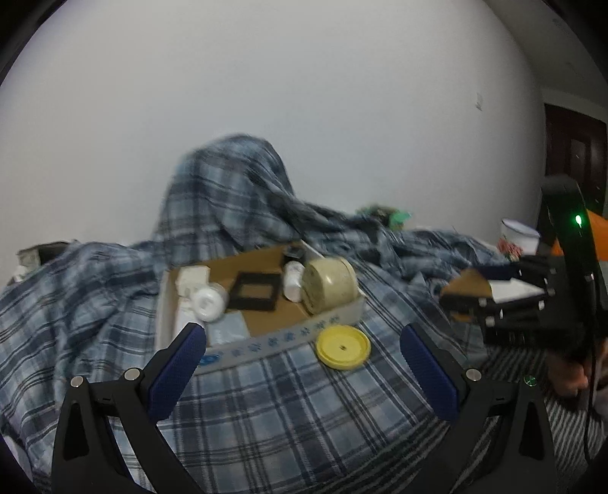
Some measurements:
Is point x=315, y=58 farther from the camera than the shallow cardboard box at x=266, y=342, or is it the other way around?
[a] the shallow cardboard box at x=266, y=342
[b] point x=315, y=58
[b]
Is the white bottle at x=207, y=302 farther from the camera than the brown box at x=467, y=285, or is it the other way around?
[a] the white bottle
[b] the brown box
[a]
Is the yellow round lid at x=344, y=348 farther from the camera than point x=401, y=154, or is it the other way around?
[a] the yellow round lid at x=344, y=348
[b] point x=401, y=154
[b]
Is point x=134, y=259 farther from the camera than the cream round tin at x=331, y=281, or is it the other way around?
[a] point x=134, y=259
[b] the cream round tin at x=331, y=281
[a]
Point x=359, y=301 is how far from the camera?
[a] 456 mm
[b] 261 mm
[b]
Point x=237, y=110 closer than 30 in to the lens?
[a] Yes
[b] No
[a]
